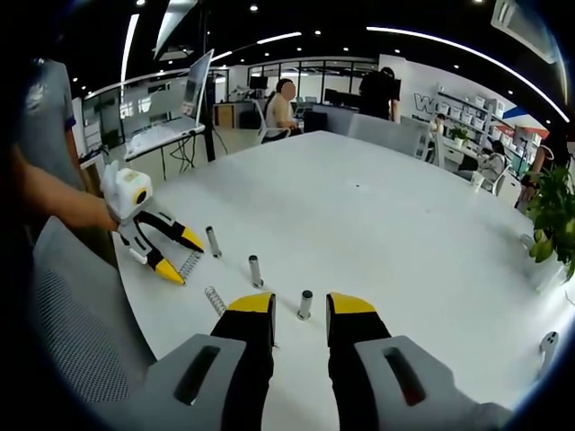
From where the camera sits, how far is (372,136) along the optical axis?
1022 millimetres

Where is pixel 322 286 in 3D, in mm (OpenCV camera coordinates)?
(39, 108, 258)

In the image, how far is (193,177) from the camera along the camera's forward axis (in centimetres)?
54.5

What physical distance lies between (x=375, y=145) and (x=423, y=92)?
5.124 meters

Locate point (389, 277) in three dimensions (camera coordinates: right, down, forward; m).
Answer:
(0.153, 0.107, 0.268)

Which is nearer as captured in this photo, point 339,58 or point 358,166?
point 358,166

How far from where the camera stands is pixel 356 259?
30.2 cm

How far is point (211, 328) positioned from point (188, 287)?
0.078 meters

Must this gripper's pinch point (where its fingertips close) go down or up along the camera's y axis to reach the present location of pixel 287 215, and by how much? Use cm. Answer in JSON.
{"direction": "up", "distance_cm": 5.3}

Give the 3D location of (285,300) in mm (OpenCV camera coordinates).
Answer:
(-13, 120, 238)

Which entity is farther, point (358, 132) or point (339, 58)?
point (339, 58)

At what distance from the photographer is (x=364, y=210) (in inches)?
16.68

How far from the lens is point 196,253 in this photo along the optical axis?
0.294 m

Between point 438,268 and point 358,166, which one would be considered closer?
point 438,268

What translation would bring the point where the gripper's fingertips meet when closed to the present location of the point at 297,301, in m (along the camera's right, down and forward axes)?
(0.000, 0.059, 0.112)

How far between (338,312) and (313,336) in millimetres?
151

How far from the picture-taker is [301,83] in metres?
5.151

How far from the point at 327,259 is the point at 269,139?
2327 millimetres

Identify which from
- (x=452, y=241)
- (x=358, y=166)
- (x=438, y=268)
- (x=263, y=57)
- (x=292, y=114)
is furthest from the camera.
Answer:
(x=263, y=57)

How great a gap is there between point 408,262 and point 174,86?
18.231 ft

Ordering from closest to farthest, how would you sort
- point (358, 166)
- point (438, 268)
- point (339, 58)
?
point (438, 268), point (358, 166), point (339, 58)

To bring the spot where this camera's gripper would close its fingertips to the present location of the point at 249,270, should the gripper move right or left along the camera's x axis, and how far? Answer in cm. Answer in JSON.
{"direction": "left", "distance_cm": 7.4}

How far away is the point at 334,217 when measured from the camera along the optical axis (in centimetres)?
39.6

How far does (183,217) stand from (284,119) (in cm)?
216.3

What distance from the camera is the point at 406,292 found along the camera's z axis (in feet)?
0.793

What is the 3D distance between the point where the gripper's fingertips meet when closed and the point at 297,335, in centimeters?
11.3

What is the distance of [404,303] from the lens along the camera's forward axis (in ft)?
0.743
